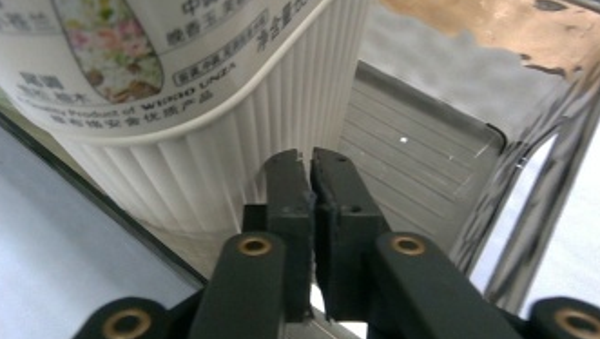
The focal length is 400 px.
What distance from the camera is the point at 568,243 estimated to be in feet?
0.596

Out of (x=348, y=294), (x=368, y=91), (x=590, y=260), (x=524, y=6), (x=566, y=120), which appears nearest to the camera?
(x=348, y=294)

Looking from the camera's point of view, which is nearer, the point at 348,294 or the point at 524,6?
the point at 348,294

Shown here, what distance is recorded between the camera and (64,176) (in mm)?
184

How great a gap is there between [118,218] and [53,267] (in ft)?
0.112

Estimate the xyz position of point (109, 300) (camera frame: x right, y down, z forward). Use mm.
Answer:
(-80, 55, 161)

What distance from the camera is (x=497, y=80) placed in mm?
185

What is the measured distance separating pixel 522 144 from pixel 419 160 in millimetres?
44

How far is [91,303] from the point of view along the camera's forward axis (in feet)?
0.524

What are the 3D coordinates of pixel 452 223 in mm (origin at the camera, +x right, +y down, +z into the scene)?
(68, 24, 183)

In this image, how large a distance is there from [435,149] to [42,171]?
196 millimetres

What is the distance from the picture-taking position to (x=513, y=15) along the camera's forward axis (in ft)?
0.531

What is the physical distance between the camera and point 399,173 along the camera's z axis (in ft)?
0.636

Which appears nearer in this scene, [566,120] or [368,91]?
[566,120]

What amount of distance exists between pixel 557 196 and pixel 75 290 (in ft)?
0.581

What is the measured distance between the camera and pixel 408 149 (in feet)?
0.656

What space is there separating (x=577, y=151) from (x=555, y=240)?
85 mm

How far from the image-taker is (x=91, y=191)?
177 millimetres

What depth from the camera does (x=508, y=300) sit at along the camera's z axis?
0.096m

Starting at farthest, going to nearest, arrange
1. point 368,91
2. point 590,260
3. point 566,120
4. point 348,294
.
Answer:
point 368,91 → point 590,260 → point 566,120 → point 348,294

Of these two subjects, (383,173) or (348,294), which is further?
(383,173)

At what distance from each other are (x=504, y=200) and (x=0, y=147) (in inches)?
9.29

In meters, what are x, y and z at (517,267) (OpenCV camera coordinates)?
(0.053, 0.024, 0.101)
